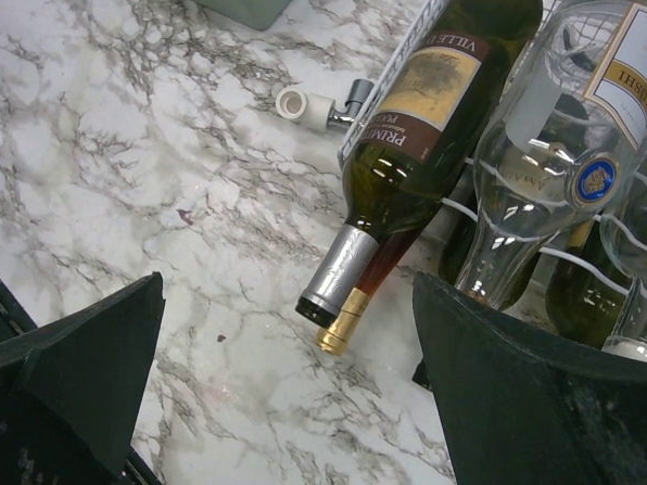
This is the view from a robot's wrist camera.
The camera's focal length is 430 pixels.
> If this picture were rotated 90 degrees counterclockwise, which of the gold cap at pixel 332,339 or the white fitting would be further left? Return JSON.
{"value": "the white fitting"}
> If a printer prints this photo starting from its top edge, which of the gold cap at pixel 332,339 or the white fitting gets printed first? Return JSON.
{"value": "the white fitting"}
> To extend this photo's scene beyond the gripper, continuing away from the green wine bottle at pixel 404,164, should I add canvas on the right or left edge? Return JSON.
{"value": "left"}
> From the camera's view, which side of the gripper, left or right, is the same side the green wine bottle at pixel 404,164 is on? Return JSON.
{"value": "right"}
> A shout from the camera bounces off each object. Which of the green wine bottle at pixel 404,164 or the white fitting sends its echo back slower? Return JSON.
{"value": "the white fitting"}
